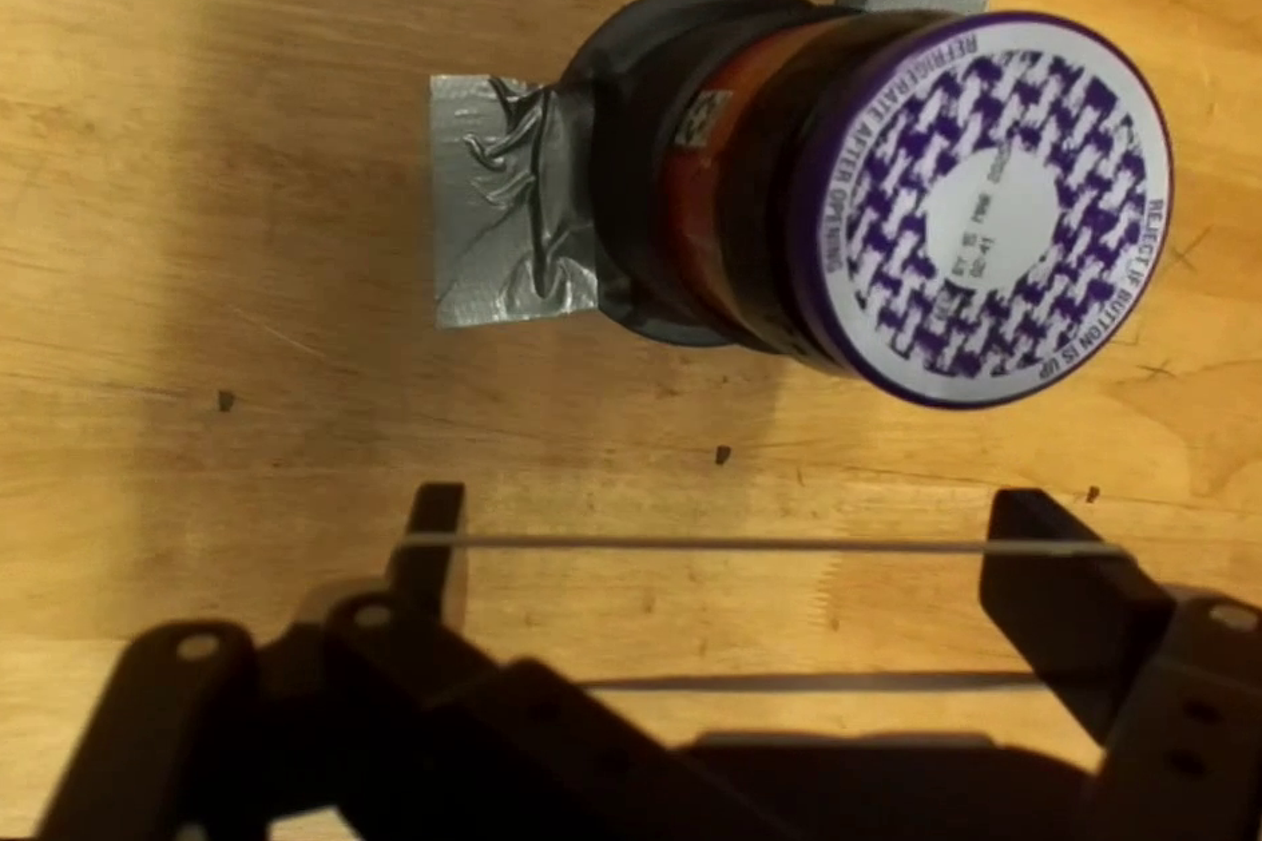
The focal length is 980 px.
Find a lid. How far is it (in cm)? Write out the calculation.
Location: (976, 226)
Endpoints: (979, 15), (979, 407)
Apparent size = 407 - 15 = 392 px
Real size ~ 6.2 cm
Depth = focal length * real size / apparent size = 980 * 6.2 / 392 = 15.5 cm
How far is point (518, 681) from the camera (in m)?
0.09
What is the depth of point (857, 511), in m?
0.32
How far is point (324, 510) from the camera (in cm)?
29.0
